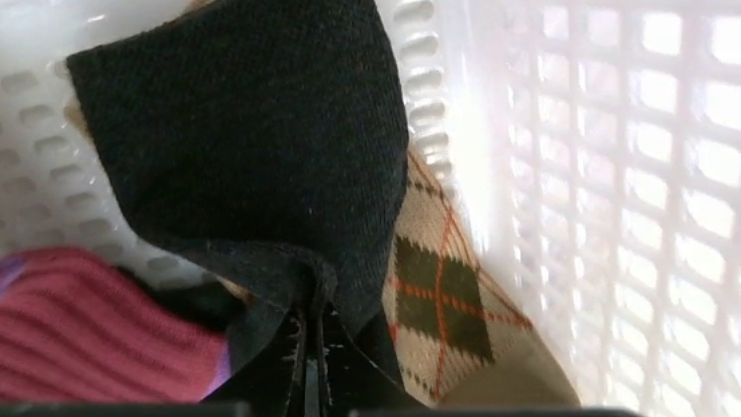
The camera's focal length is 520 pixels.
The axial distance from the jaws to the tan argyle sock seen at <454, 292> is 1.7 centimetres.
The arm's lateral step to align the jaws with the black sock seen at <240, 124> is 1.7 centimetres to the left.
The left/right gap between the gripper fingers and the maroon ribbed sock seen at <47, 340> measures 8.2 centimetres to the left.
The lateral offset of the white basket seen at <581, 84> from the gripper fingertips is 5.8 centimetres to the right.
